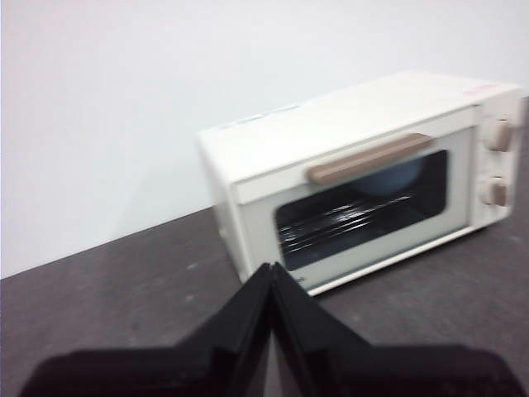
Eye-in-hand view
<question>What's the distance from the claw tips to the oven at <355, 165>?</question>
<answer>26.8 cm.</answer>
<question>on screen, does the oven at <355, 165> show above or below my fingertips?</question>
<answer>Above.</answer>
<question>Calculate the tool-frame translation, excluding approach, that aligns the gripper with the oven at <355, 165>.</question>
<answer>Right 8.3 cm, down 2.8 cm.</answer>
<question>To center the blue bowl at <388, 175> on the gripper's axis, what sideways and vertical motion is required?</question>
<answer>Right 13.2 cm, down 5.3 cm.</answer>
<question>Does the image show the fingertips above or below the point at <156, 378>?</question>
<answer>Above.</answer>
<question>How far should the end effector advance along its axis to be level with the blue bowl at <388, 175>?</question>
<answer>30.3 cm.</answer>
